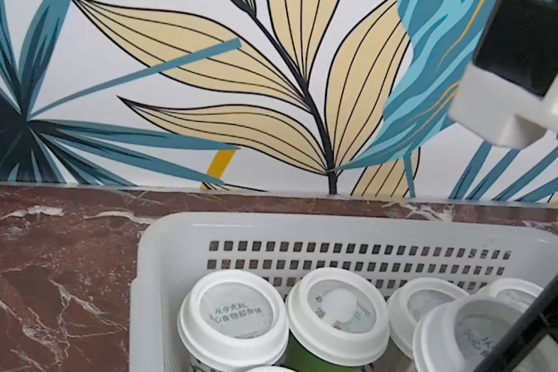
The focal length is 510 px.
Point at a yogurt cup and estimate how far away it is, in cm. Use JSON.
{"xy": [231, 309], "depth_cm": 32.9}
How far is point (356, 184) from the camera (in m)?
0.628
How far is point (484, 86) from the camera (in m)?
0.181
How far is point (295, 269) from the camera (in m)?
0.380
